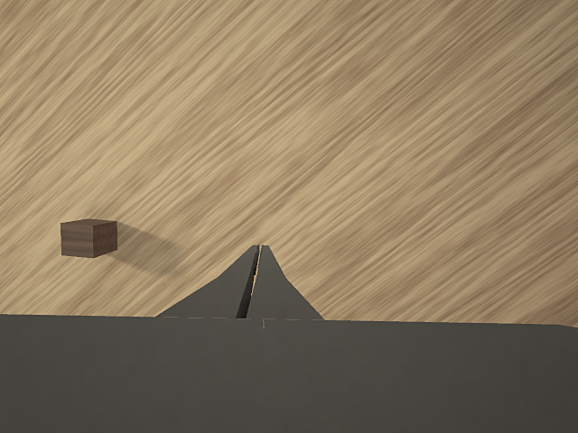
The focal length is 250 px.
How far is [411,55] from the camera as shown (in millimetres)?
173

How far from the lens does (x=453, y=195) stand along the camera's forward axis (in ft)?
0.601

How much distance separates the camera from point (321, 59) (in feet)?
0.577

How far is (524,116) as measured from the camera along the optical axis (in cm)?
17.5

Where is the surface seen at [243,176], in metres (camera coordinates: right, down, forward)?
(-0.034, -0.030, 0.188)

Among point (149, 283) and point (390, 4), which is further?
point (149, 283)

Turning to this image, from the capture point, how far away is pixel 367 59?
17.5 centimetres

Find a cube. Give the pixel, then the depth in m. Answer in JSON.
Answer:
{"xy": [88, 237], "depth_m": 0.175}

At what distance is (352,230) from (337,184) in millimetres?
37

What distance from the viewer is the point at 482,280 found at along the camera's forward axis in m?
0.190

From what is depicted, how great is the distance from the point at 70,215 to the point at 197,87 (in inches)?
5.56

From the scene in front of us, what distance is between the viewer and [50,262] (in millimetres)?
204

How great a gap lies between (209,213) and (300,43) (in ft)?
0.454

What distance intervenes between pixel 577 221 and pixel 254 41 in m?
0.266

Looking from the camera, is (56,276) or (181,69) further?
(56,276)

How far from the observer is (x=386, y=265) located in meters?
0.192

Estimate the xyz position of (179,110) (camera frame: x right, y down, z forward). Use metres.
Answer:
(-0.081, -0.078, 0.184)
